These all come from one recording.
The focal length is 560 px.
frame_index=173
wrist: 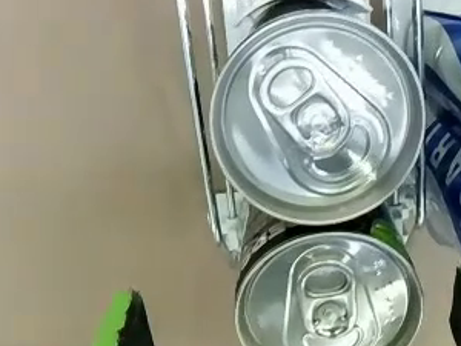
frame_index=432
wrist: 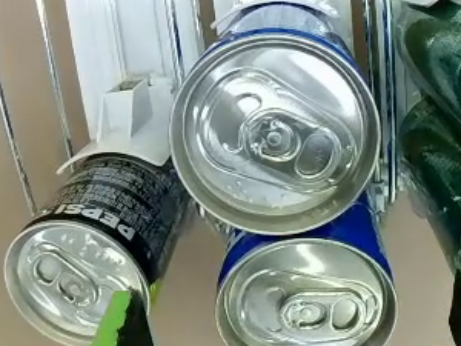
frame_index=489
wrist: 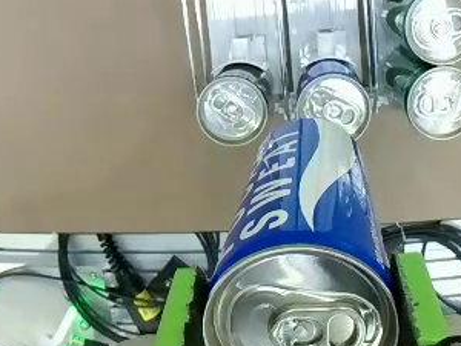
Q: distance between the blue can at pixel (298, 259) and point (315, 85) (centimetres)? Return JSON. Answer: {"value_cm": 25.6}
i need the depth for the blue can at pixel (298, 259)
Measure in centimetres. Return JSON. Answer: {"value_cm": 13.2}
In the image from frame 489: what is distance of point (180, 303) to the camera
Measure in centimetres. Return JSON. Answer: {"value_cm": 13.5}
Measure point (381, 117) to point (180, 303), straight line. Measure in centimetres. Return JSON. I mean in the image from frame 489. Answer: {"value_cm": 41.5}
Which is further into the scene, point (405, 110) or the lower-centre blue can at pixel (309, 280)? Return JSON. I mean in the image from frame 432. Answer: {"value": "point (405, 110)"}
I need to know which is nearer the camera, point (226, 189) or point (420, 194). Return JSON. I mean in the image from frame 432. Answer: {"value": "point (226, 189)"}
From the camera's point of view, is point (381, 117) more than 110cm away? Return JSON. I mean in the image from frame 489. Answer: {"value": false}
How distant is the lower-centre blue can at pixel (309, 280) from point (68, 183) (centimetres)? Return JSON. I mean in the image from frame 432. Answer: {"value_cm": 10.1}
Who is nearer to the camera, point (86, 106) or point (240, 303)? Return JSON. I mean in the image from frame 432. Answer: {"value": "point (240, 303)"}
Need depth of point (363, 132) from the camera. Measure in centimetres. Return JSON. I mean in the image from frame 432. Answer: {"value_cm": 13.0}
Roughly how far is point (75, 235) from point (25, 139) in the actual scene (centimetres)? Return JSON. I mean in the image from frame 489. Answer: {"value_cm": 22.7}
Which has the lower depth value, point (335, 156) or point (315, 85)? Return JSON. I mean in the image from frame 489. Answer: {"value": "point (335, 156)"}
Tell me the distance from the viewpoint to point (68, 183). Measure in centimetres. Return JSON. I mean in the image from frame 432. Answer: {"value_cm": 20.2}
